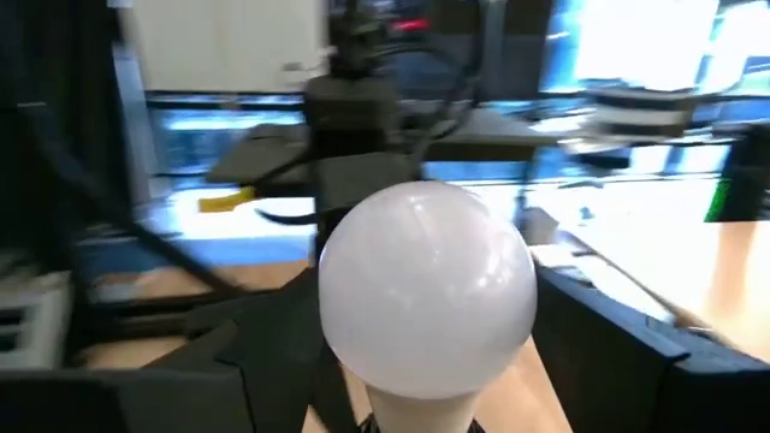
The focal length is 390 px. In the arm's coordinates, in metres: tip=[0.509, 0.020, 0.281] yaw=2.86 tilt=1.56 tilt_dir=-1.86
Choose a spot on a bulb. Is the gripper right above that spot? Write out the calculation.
Bulb: at (428, 294)
Going straight down, the gripper lands at: (430, 283)
Offset right in the picture ≈ -0.003 m
Offset up in the picture ≈ -0.020 m
Picture right, in the arm's axes = (cos(yaw), sin(yaw)) = (cos(2.86), sin(2.86)) = (-0.961, 0.278)
Picture up, in the arm's axes = (-sin(yaw), cos(yaw)) = (-0.278, -0.961)
Move = offset right · picture right + offset up · picture up = -0.003 · (-0.961, 0.278) + (-0.020) · (-0.278, -0.961) = (0.008, 0.018) m
Target = tip + move = (0.509, 0.020) + (0.008, 0.018) = (0.517, 0.038) m
Length of the move = √(0.008² + 0.018²) = 0.01970 m
Lined up (within 0.02 m)? 0.01970 < 0.02, so yes
